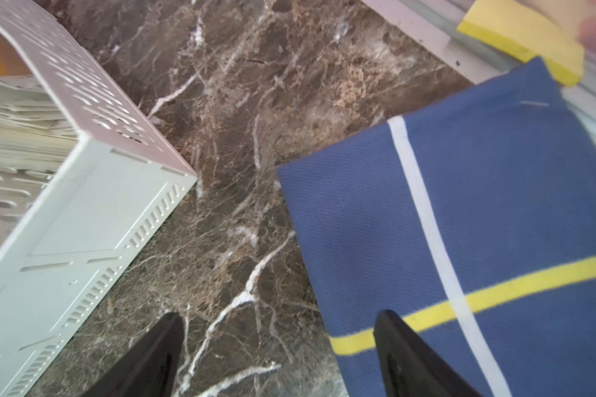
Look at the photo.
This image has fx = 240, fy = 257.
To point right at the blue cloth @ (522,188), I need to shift 13.0 centimetres right and 3.2 centimetres up.
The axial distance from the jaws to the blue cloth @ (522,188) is 5.3 centimetres.
